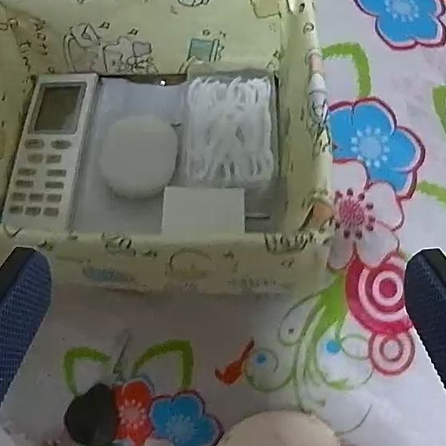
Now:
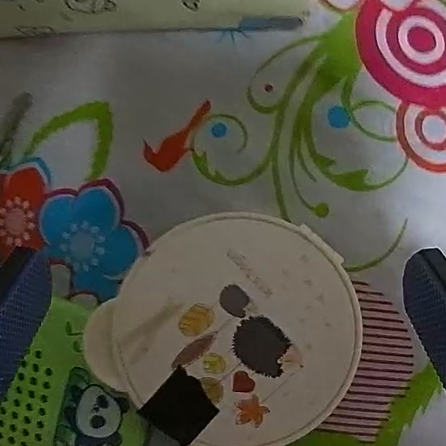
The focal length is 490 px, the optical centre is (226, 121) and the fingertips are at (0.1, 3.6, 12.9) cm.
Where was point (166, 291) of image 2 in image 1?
out of view
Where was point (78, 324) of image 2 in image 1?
out of view
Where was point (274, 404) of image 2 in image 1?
out of view
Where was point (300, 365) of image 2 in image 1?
out of view
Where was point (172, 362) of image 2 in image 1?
out of view
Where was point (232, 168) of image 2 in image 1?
[270, 381]
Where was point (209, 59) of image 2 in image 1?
[252, 311]
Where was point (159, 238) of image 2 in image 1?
[232, 427]
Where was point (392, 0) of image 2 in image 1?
[370, 260]
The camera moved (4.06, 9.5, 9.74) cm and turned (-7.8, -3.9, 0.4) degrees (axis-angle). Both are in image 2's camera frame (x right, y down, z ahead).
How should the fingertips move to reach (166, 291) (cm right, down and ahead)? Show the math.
Match in image 1: out of view, so can't triangulate
Estimated depth ~ 13.5 cm
Right of the camera ~ -1.7 cm
Down from the camera ~ 4.9 cm
From the fingertips = (right, down, depth) - fingertips = (-1.7, 4.9, 13.5) - (0.1, 3.6, 12.9) = (-1.8, 1.3, 0.6) cm
Between the fingers? maybe
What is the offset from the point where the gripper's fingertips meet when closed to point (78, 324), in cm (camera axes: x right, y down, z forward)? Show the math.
Match in image 1: out of view, so can't triangulate
Estimated depth ~ 13.9 cm
Right of the camera ~ -4.6 cm
Down from the camera ~ 6.3 cm
From the fingertips = (right, down, depth) - fingertips = (-4.6, 6.3, 13.9) - (0.1, 3.6, 12.9) = (-4.7, 2.7, 1.0) cm
Between the fingers? no
